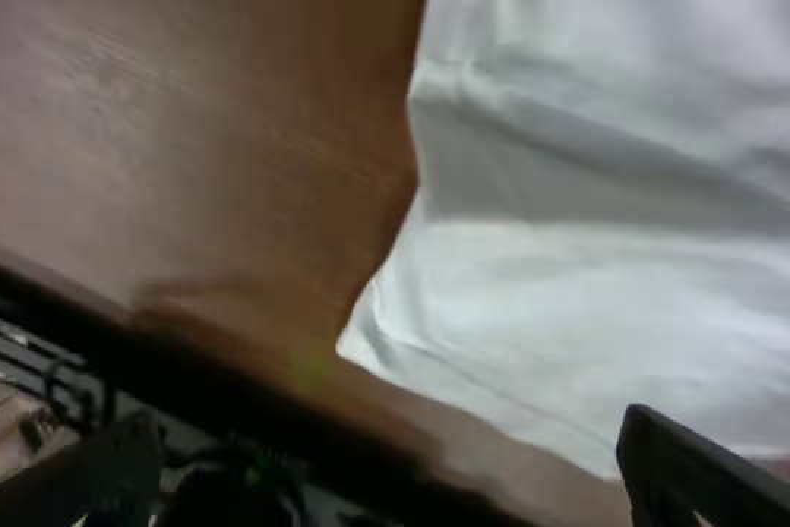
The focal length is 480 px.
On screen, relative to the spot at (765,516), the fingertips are higher.
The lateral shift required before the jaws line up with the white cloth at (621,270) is 8.2 centimeters to the right.
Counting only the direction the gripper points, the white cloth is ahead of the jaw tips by 8.2 centimeters.
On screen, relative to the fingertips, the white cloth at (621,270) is higher.
